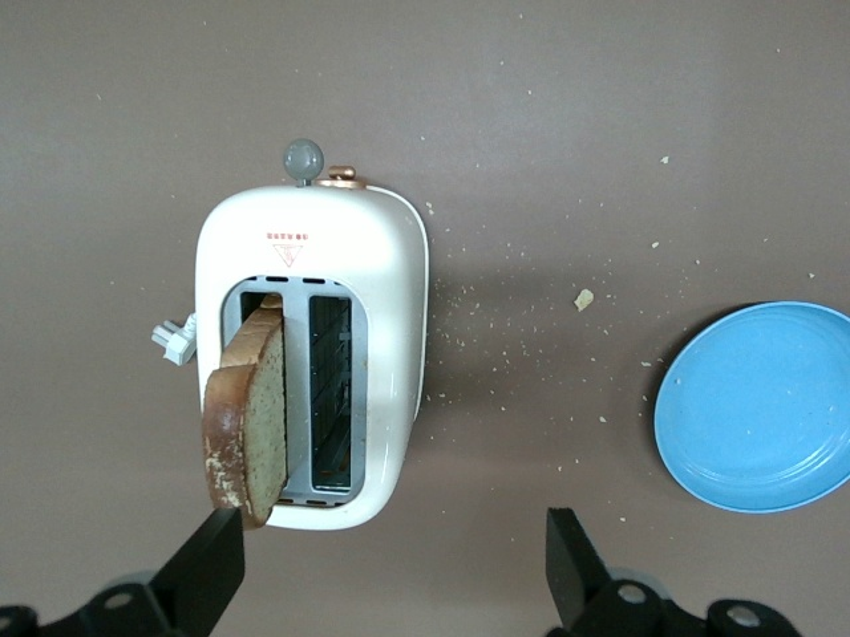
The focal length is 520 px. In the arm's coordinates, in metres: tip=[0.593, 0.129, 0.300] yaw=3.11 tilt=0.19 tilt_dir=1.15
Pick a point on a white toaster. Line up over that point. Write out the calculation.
White toaster: at (393, 293)
Going straight down, the gripper lands at: (442, 303)
Offset right in the image ~ -0.020 m
Offset up in the image ~ 0.041 m
Image right, in the arm's axes = (cos(yaw), sin(yaw)) = (cos(3.11), sin(3.11)) = (-1.000, 0.032)
Image up, in the arm's axes = (-sin(yaw), cos(yaw)) = (-0.032, -1.000)
Move = offset right * image right + offset up * image up = -0.020 * (-1.000, 0.032) + 0.041 * (-0.032, -1.000) = (0.019, -0.042) m
New position = tip + move = (0.593, 0.129) + (0.019, -0.042) = (0.612, 0.087) m
Distance to move = sqrt(0.019**2 + (-0.042)**2) = 0.046 m
Already lined up (within 0.02 m)? 0.046 >= 0.02, so no
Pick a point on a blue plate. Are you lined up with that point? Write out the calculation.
Blue plate: at (763, 405)
Going straight down, the gripper lands at: (442, 303)
Offset right in the image ~ 0.289 m
Offset up in the image ~ -0.095 m
Image right, in the arm's axes = (cos(yaw), sin(yaw)) = (cos(3.11), sin(3.11)) = (-1.000, 0.032)
Image up, in the arm's axes = (-sin(yaw), cos(yaw)) = (-0.032, -1.000)
Move = offset right * image right + offset up * image up = 0.289 * (-1.000, 0.032) + (-0.095) * (-0.032, -1.000) = (-0.286, 0.104) m
New position = tip + move = (0.593, 0.129) + (-0.286, 0.104) = (0.307, 0.233) m
Distance to move = sqrt((-0.286)**2 + 0.104**2) = 0.304 m
Lined up (within 0.02 m)? 0.304 >= 0.02, so no
